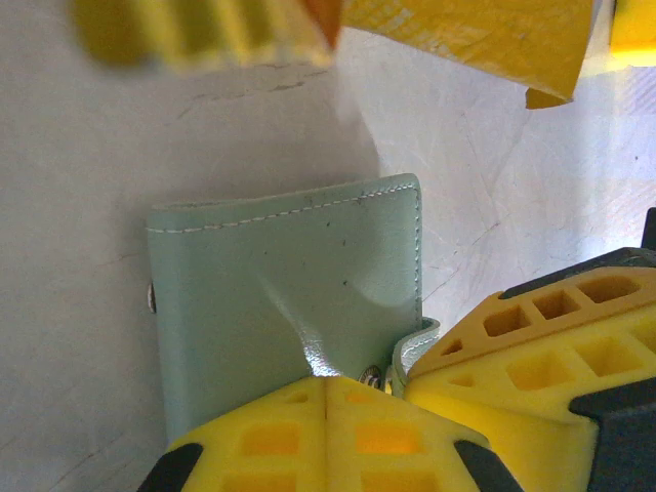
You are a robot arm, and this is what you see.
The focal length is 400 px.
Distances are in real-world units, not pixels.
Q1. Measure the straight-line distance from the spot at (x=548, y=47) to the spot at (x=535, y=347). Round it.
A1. Straight line: 6 centimetres.

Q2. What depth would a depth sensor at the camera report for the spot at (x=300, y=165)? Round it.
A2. I'd estimate 10 centimetres.

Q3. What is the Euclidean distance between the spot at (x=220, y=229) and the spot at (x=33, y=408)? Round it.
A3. It's about 4 centimetres.

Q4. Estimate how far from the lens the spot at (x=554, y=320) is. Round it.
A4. About 9 centimetres.

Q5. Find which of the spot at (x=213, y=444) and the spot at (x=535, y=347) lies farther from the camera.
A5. I think the spot at (x=535, y=347).

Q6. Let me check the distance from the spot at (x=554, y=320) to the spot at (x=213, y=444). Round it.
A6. About 8 centimetres, straight-line.

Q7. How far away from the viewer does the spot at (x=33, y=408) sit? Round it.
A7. 6 centimetres.

